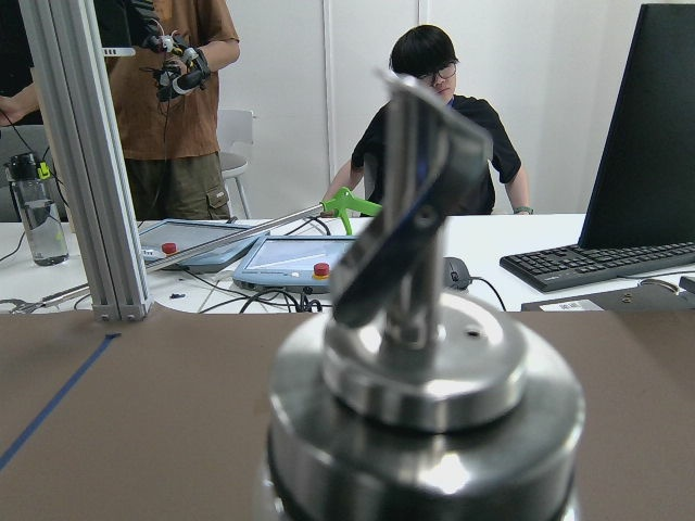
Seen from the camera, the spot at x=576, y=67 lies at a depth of 227.3 centimetres.
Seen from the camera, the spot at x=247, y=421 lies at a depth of 45.8 centimetres.
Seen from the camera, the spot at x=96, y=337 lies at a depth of 59.6 centimetres.
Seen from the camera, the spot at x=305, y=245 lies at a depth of 105.5 centimetres.
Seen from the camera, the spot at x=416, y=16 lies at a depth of 221.9 centimetres.
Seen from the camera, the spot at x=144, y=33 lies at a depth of 109.9 centimetres.
